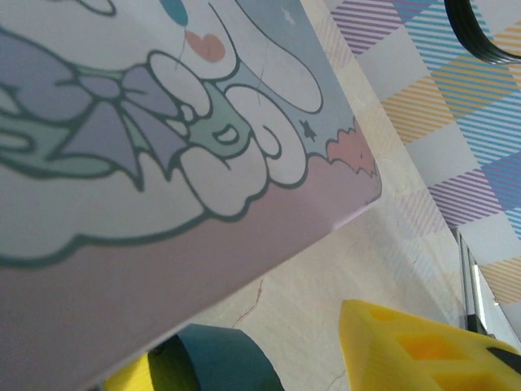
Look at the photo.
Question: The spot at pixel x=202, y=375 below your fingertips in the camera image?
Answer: yes

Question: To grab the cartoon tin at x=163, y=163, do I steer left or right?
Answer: left

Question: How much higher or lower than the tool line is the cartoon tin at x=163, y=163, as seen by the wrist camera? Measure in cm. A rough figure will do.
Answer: up by 5

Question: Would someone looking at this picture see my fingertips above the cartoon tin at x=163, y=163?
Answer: no

